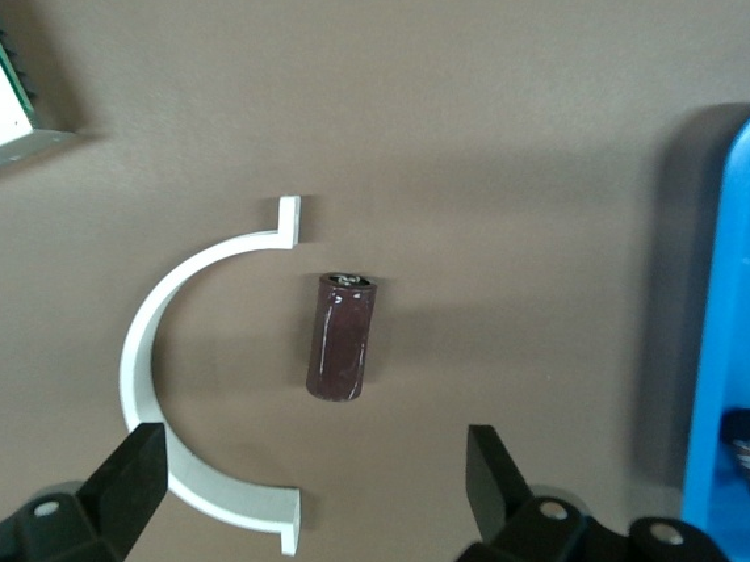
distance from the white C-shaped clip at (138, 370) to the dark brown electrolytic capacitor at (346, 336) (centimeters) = 11.2
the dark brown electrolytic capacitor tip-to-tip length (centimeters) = 6.6
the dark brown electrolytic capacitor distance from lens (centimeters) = 25.4
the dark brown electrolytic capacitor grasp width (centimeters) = 2.7
